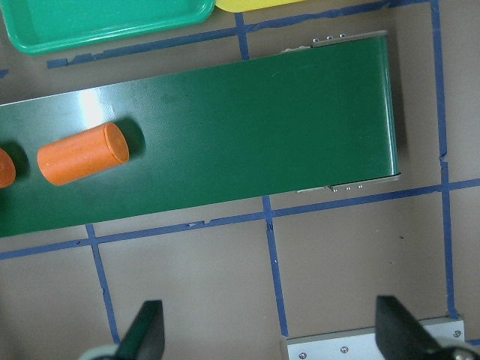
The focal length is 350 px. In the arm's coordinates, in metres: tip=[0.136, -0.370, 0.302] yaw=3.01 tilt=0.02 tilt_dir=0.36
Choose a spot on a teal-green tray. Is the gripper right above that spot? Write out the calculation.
Teal-green tray: at (42, 26)
Spot straight below the gripper: (256, 195)
Offset right in the picture ~ -0.259 m
Offset up in the picture ~ 0.220 m
Picture right, in the arm's axes = (cos(yaw), sin(yaw)) = (cos(3.01), sin(3.01)) = (-0.991, 0.131)
Picture up, in the arm's axes = (-sin(yaw), cos(yaw)) = (-0.131, -0.991)
Move = offset right * picture right + offset up * picture up = -0.259 * (-0.991, 0.131) + 0.220 * (-0.131, -0.991) = (0.228, -0.252) m
Goal = tip + move = (0.136, -0.370) + (0.228, -0.252) = (0.364, -0.622) m
Length of the move = sqrt(0.228**2 + (-0.252)**2) = 0.340 m
Lined up (within 0.02 m)? 0.340 >= 0.02, so no
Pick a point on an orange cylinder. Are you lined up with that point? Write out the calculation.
Orange cylinder: at (70, 159)
Spot straight below the gripper: (256, 195)
Offset right in the picture ~ -0.192 m
Offset up in the picture ~ 0.059 m
Picture right, in the arm's axes = (cos(yaw), sin(yaw)) = (cos(3.01), sin(3.01)) = (-0.991, 0.131)
Picture up, in the arm's axes = (-sin(yaw), cos(yaw)) = (-0.131, -0.991)
Move = offset right * picture right + offset up * picture up = -0.192 * (-0.991, 0.131) + 0.059 * (-0.131, -0.991) = (0.183, -0.084) m
Goal = tip + move = (0.136, -0.370) + (0.183, -0.084) = (0.319, -0.454) m
Length of the move = sqrt(0.183**2 + (-0.084)**2) = 0.201 m
Lined up (within 0.02 m)? 0.201 >= 0.02, so no
